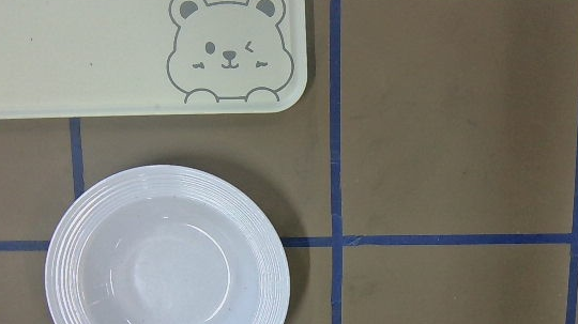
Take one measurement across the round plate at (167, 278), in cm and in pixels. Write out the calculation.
Actual size ≈ 22.0 cm
Edges: (50, 309), (283, 251)
Size in pixels = sqrt((283 - 50)^2 + (309 - 251)^2) = 240 px
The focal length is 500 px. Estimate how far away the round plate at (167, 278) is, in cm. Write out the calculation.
Distance from the camera = focal length * actual size / size in pixels = 500 * 22.0 / 240 = 45.8 cm
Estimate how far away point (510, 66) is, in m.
0.467
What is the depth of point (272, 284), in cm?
46.5
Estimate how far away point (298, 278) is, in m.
0.494
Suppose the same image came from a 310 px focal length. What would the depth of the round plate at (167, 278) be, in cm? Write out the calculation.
Distance from the camera = focal length * actual size / size in pixels = 310 * 22.0 / 240 = 28.4 cm
